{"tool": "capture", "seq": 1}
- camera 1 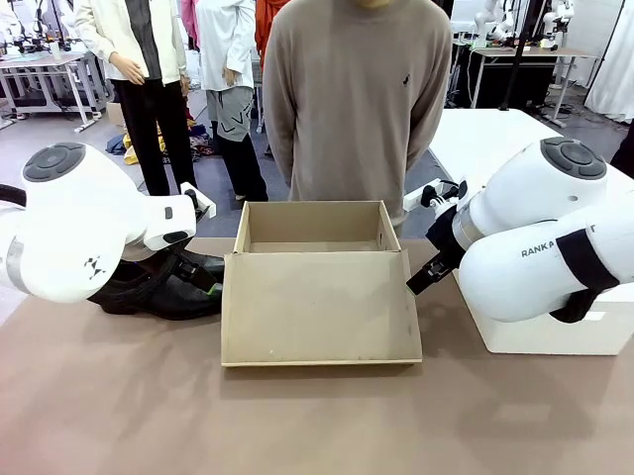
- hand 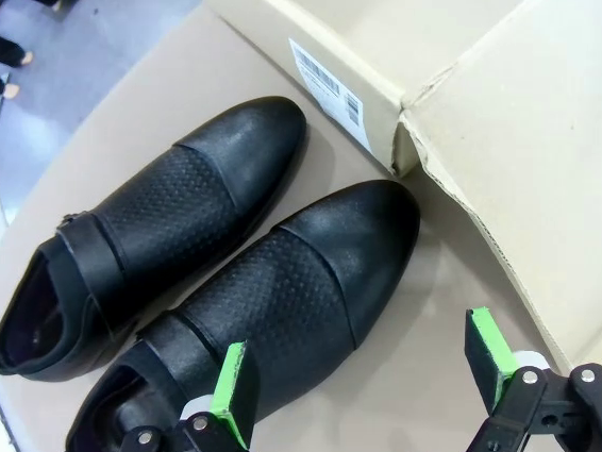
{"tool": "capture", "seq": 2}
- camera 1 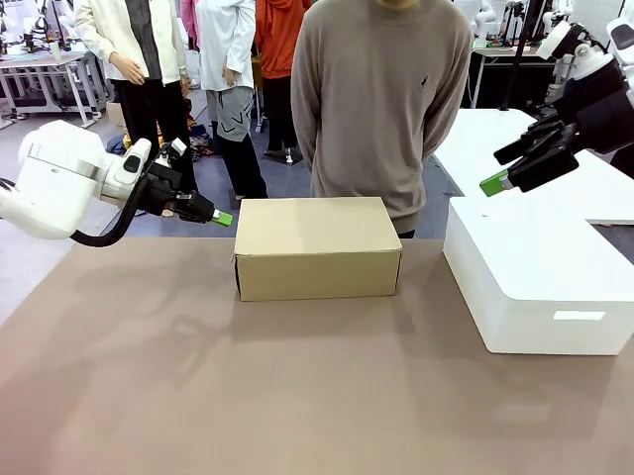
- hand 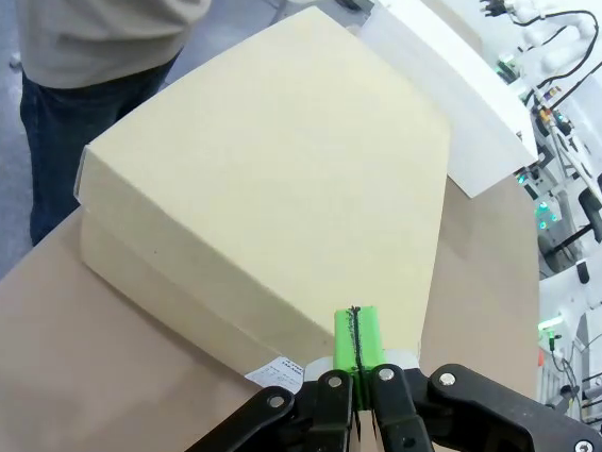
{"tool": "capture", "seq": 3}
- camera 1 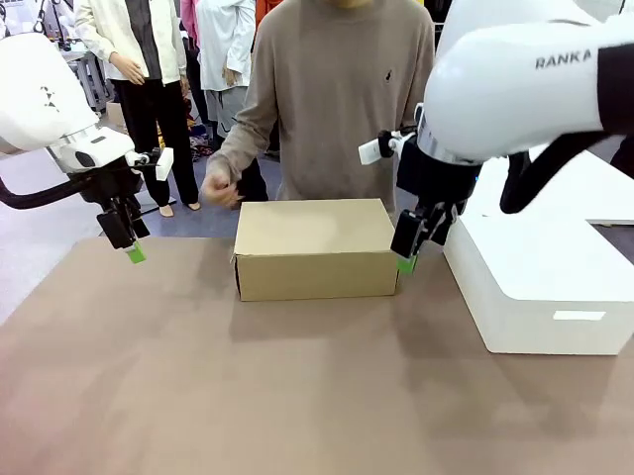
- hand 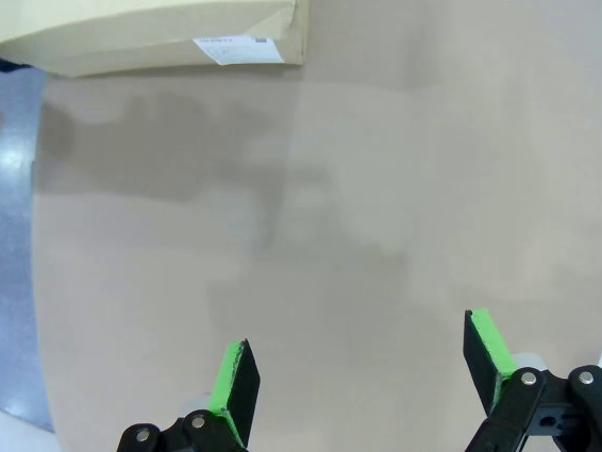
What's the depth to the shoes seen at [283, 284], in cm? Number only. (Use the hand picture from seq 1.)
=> 20.5
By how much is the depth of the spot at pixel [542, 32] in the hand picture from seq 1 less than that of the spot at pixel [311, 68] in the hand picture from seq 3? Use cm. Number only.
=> 17.1
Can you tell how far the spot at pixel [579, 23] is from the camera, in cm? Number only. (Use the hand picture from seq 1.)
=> 12.3
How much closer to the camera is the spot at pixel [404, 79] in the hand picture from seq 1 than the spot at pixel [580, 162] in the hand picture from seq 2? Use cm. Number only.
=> 192.7
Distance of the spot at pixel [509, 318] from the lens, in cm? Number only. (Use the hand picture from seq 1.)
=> 22.1
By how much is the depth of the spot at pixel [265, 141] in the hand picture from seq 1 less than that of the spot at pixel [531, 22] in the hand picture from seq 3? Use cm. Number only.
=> 5.1
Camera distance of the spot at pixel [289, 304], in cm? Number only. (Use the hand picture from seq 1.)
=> 20.2
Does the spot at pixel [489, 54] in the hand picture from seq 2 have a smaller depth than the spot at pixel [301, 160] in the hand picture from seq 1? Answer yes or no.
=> no
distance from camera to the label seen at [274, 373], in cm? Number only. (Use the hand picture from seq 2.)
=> 23.8
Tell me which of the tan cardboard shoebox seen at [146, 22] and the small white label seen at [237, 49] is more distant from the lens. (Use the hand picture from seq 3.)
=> small white label
